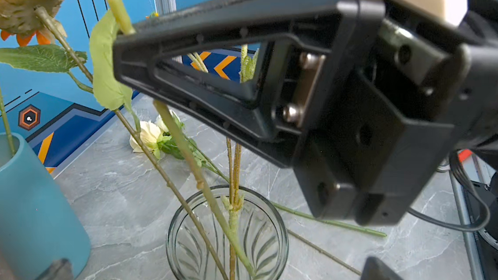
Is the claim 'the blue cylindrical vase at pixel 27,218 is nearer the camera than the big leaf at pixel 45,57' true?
no
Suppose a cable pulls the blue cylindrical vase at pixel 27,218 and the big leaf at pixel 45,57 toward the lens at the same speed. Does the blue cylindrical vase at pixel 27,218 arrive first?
no
